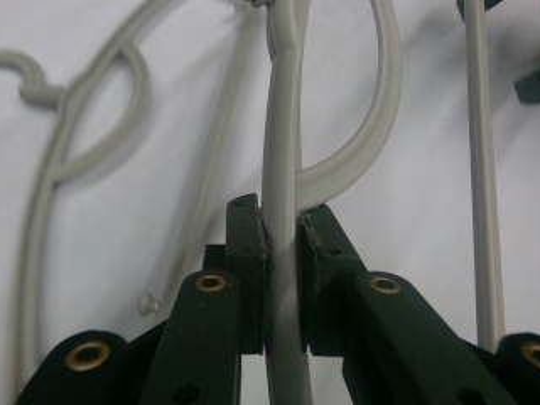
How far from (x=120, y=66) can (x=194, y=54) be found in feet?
0.177

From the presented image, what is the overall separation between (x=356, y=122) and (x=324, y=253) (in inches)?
7.55

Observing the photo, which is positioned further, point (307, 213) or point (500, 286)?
point (500, 286)

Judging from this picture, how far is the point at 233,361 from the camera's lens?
53mm

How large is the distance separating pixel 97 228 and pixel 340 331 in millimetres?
158

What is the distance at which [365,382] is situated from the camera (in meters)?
0.064

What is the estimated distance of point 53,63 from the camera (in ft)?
0.802

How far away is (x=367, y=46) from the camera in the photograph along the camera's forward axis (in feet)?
0.963

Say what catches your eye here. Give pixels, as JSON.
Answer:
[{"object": "grey plastic hanger", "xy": [280, 152]}]

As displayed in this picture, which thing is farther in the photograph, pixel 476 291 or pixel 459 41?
pixel 459 41

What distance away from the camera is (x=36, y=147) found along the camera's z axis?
21.0 centimetres

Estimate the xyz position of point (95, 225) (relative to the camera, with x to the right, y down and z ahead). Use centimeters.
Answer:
(-9.6, 1.3, 19.3)

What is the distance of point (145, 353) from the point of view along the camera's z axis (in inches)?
2.46

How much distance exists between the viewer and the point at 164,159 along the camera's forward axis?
21.9 cm

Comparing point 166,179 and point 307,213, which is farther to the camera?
point 166,179

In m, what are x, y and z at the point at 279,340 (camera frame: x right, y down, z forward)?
(0.002, 0.031, 0.084)

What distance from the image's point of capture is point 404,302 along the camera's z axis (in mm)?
68

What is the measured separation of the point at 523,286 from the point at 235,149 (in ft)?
0.594
